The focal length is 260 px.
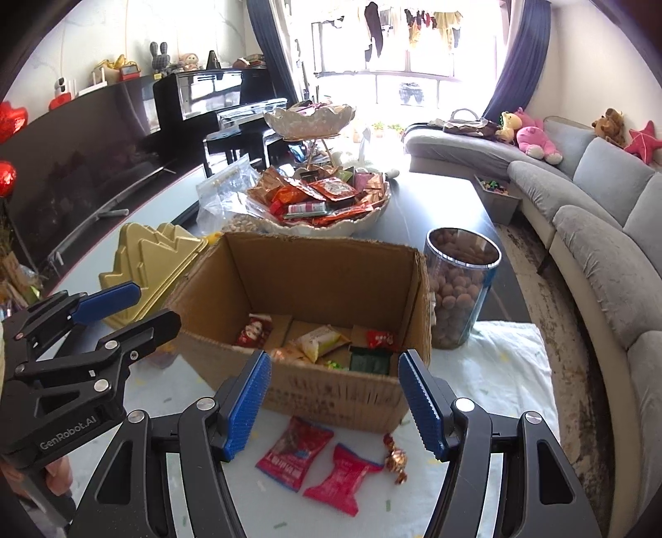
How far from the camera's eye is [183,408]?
270mm

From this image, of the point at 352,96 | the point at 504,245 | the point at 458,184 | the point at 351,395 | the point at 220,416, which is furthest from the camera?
the point at 352,96

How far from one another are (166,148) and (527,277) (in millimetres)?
2336

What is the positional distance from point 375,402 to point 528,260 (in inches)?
53.76

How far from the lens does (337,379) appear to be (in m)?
0.158

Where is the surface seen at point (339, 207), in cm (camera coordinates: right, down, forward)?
(0.8, -14.3, 45.2)

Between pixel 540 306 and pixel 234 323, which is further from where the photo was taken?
pixel 540 306

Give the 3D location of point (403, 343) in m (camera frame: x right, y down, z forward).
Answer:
(0.082, 0.070, 0.290)

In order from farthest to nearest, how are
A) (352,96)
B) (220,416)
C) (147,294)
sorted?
(352,96), (147,294), (220,416)

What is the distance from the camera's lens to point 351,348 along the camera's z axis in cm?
31.4

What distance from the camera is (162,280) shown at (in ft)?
0.991

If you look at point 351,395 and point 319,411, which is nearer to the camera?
point 351,395

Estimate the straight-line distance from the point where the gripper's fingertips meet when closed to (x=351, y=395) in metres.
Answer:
0.060

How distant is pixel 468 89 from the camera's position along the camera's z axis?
246.0cm

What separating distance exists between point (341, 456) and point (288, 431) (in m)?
0.069

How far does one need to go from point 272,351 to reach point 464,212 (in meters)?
0.606

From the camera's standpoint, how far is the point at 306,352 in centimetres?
30.2

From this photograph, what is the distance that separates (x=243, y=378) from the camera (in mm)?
91

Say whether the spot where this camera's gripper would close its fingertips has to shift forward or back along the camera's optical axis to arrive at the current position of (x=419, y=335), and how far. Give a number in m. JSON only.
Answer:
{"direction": "forward", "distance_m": 0.064}

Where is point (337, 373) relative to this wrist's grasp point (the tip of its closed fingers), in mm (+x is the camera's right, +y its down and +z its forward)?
(1, 18, 23)

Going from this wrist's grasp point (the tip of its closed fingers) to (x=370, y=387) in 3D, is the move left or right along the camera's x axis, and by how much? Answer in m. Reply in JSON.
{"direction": "right", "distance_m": 0.022}

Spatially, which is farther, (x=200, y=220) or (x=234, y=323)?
(x=200, y=220)

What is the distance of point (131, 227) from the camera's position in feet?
0.868

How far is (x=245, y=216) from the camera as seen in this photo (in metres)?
0.517

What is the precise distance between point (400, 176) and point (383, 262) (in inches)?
26.77

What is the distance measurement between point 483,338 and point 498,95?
251.0 cm

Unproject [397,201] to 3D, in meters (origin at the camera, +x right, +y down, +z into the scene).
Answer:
(0.175, -0.231, 0.667)
